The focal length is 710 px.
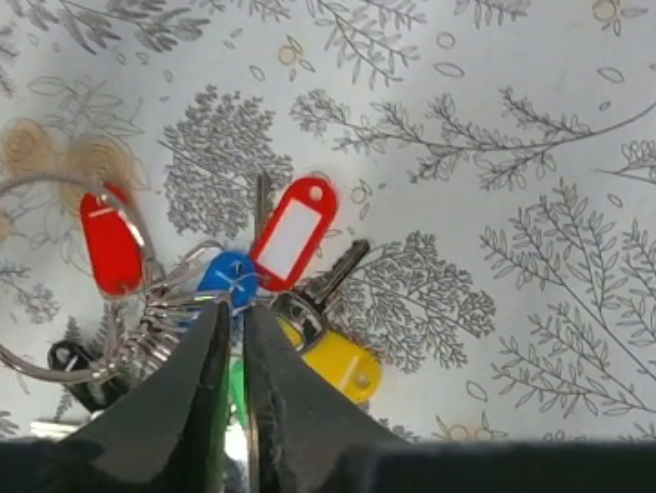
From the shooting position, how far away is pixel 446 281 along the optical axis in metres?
0.28

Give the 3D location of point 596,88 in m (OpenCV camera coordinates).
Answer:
(0.095, -0.057, 0.265)

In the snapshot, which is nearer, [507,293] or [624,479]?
[624,479]

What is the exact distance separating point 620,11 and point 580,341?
0.386 feet

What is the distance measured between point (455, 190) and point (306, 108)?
6.7 cm

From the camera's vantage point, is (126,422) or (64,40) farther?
(64,40)

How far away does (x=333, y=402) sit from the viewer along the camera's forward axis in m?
0.09

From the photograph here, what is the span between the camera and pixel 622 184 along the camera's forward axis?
26.3 cm

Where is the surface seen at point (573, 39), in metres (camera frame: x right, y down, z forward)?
(0.088, -0.075, 0.266)

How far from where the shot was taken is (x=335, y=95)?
0.930 feet

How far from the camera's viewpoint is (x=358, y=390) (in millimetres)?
276

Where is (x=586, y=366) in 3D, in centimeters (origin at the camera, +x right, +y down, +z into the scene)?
(9.0, 4.2, 26.5)

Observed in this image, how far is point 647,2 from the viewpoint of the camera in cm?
26.1

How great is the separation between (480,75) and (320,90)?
0.06m

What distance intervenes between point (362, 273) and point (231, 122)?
82 mm

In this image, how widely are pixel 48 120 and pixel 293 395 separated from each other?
259 millimetres

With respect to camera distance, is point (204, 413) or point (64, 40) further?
point (64, 40)

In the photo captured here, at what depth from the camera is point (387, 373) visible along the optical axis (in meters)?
0.28

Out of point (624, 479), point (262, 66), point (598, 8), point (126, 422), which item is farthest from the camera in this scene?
point (262, 66)

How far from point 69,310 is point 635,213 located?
0.23 meters

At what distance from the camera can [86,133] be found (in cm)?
30.6

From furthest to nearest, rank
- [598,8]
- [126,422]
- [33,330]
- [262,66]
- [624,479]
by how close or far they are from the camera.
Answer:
[33,330] > [262,66] > [598,8] > [126,422] > [624,479]

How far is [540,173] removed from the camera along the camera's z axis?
0.27 meters
